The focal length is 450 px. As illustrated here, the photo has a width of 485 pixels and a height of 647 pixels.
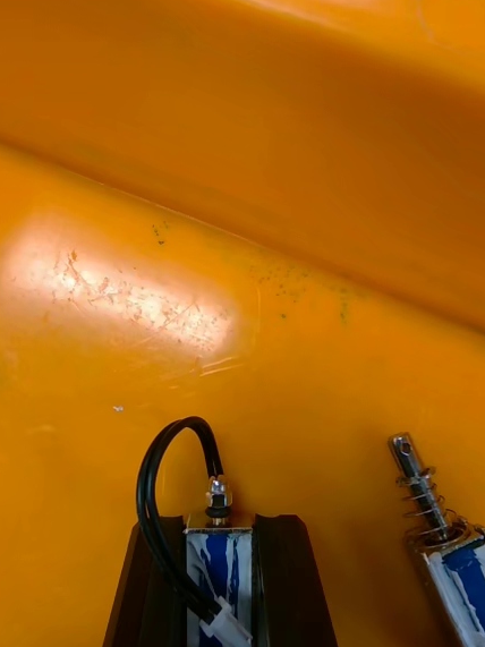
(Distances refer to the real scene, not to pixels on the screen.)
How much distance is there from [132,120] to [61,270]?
4.7 cm

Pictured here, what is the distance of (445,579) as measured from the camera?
9.2 cm

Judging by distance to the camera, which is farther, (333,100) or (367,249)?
(367,249)

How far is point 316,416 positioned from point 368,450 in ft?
0.048

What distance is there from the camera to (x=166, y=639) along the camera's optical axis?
6.9cm

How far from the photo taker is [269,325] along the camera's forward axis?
11.6 centimetres

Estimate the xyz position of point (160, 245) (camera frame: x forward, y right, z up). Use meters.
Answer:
(0.120, -0.022, 0.021)

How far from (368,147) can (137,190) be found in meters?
0.068

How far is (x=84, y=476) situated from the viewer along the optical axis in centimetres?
10.7

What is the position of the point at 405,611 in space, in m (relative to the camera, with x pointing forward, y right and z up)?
(0.102, 0.037, -0.066)

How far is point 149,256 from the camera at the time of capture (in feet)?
0.390

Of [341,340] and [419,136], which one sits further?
[341,340]

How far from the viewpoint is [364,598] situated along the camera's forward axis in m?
0.103

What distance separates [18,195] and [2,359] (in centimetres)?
4.7

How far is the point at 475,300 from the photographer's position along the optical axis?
0.343 feet

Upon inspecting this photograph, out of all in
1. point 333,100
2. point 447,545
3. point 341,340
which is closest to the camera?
point 333,100

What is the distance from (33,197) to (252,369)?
78 millimetres

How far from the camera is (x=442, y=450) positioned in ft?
0.361

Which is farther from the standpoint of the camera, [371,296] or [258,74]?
[371,296]

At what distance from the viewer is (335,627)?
102 mm

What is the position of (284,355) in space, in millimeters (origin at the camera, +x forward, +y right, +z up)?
(114, 11, -8)

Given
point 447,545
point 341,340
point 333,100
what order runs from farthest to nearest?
point 341,340 > point 447,545 > point 333,100
